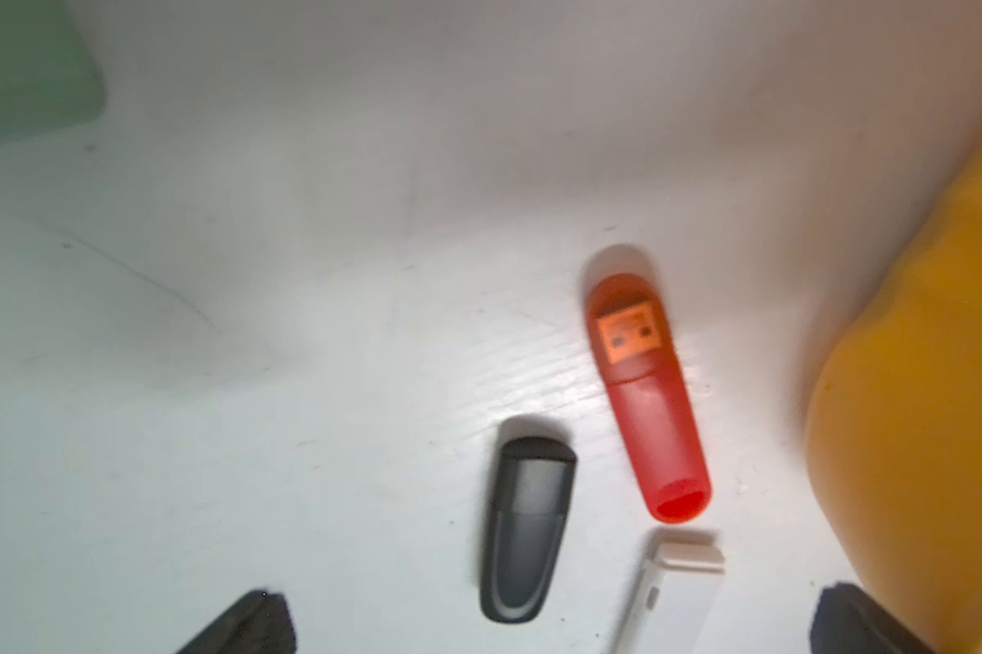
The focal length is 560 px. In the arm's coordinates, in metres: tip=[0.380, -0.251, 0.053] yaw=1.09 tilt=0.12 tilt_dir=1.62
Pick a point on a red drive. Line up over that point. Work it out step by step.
Red drive: pixel (648, 404)
Going straight down, the gripper lands at: (543, 468)
Gap right in the image ≈ 0.023 m
Gap up in the image ≈ 0.016 m
Image right, in the arm's axes = (cos(yaw), sin(yaw)) = (cos(1.09), sin(1.09)) = (0.462, 0.887)
Image up, in the arm's axes = (-sin(yaw), cos(yaw)) = (-0.887, 0.462)
Move = gap right × image right + gap up × image up = 0.023 × (0.462, 0.887) + 0.016 × (-0.887, 0.462) = (-0.004, 0.028) m
New position = tip + move = (0.380, -0.251) + (-0.004, 0.028) = (0.376, -0.223) m
Distance to move = √((-0.004)² + 0.028²) = 0.028 m
Lined up before moving (within 0.02 m)? 0.028 ≥ 0.02, so no
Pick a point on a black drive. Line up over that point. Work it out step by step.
Black drive: pixel (528, 533)
Going straight down, the gripper lands at: (543, 468)
Gap right in the image ≈ -0.004 m
Gap up in the image ≈ -0.018 m
Image right, in the arm's axes = (cos(yaw), sin(yaw)) = (cos(1.09), sin(1.09)) = (0.462, 0.887)
Image up, in the arm's axes = (-sin(yaw), cos(yaw)) = (-0.887, 0.462)
Move = gap right × image right + gap up × image up = -0.004 × (0.462, 0.887) + (-0.018) × (-0.887, 0.462) = (0.014, -0.012) m
New position = tip + move = (0.380, -0.251) + (0.014, -0.012) = (0.394, -0.263) m
Distance to move = √(0.014² + (-0.012)²) = 0.018 m
Lined up before moving (within 0.02 m)? 0.018 < 0.02, so yes
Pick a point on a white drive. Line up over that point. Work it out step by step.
White drive: pixel (665, 618)
Going straight down, the gripper lands at: (543, 468)
Gap right in the image ≈ 0.033 m
Gap up in the image ≈ -0.053 m
Image right, in the arm's axes = (cos(yaw), sin(yaw)) = (cos(1.09), sin(1.09)) = (0.462, 0.887)
Image up, in the arm's axes = (-sin(yaw), cos(yaw)) = (-0.887, 0.462)
Move = gap right × image right + gap up × image up = 0.033 × (0.462, 0.887) + (-0.053) × (-0.887, 0.462) = (0.062, 0.005) m
New position = tip + move = (0.380, -0.251) + (0.062, 0.005) = (0.442, -0.246) m
Distance to move = √(0.062² + 0.005²) = 0.062 m
Lined up before moving (within 0.02 m)? 0.062 ≥ 0.02, so no
